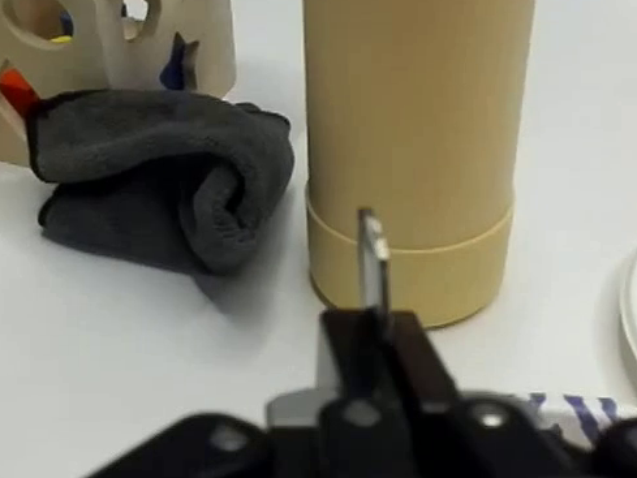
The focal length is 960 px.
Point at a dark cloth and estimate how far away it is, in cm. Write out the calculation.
Pixel: (168, 162)
Edges: (136, 260), (170, 92)
Span in the image = √((170 − 136)² + (260 − 92)²) = 171 px
Physical span ≈ 8.9 cm
Depth = focal length × physical span ÷ span in the image = 960 × 8.9 ÷ 171 = 50.0 cm
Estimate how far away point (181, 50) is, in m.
0.572
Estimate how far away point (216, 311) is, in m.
0.464
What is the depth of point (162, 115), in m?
0.489
